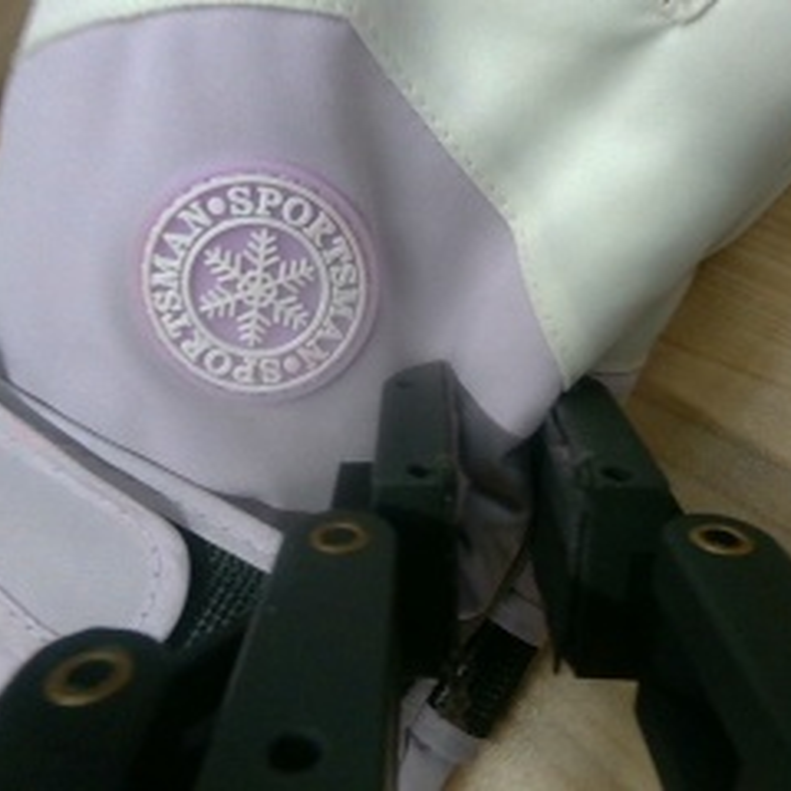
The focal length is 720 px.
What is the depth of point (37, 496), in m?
0.10
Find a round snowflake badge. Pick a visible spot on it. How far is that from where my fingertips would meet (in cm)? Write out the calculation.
Where the fingertips would meet: at (473, 450), depth: about 11.2 cm
Round snowflake badge: at (255, 262), depth: about 9.3 cm
Ahead = object depth - fingertip depth = 9.3 - 11.2 = -1.9 cm
Right of the fingertips: about -3.0 cm
Down from the fingertips: about -2.6 cm
Total distance = sqrt(ahead^2 + right^2 + down^2) = sqrt((-1.9)^2 + (-3.0)^2 + (-2.6)^2) = 4.4 cm
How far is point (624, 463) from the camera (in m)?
0.08
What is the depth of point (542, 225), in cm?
9.2
